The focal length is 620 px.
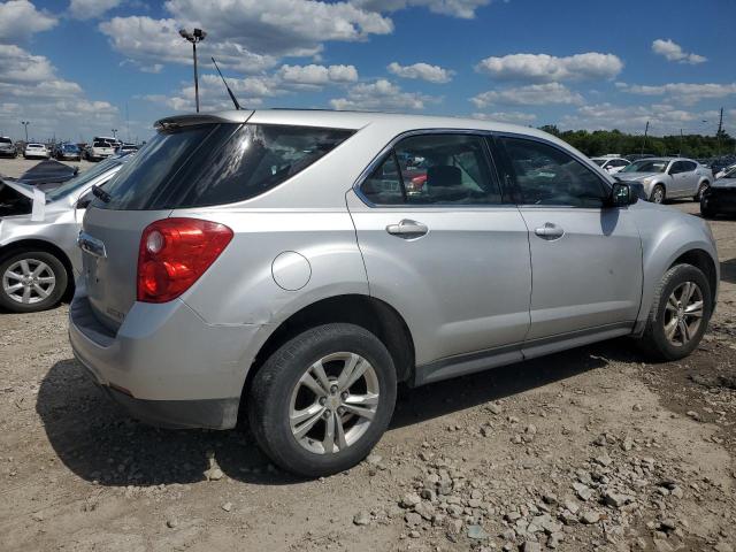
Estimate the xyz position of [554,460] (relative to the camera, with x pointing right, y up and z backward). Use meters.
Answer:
(0.98, -0.97, -3.29)

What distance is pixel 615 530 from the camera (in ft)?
8.79

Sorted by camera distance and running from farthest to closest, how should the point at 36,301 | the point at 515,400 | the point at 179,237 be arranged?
the point at 36,301 > the point at 515,400 > the point at 179,237

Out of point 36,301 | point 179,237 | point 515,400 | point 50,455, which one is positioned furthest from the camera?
point 36,301

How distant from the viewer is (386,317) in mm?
3172

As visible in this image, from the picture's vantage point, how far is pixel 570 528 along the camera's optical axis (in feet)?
8.87

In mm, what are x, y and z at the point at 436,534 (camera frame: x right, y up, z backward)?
(293, -1105, -2674)

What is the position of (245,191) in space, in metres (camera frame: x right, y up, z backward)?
(-0.55, 0.38, -2.80)

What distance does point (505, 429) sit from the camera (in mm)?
3656

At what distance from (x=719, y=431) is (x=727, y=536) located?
111cm

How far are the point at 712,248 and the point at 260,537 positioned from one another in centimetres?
397

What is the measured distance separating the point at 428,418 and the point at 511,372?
1.03 metres

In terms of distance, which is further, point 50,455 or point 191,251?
point 50,455

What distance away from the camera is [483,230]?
342 cm

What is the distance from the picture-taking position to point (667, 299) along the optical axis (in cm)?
443

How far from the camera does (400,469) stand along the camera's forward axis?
10.5 feet

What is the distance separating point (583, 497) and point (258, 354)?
5.45 feet

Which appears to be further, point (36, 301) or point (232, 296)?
point (36, 301)

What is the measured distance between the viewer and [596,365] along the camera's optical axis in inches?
186

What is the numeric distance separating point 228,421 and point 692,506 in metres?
2.15

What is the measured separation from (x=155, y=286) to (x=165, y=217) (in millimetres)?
304

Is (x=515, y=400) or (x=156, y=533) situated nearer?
(x=156, y=533)

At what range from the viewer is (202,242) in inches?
104
